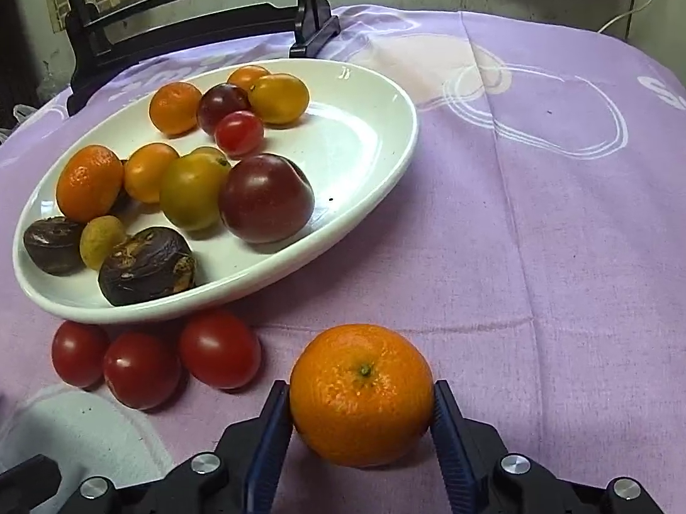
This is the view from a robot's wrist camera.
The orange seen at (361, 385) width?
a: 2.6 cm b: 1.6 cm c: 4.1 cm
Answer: c
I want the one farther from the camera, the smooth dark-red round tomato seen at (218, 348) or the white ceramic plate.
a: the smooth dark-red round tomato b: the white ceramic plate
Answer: b
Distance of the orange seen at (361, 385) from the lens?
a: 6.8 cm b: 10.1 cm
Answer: b
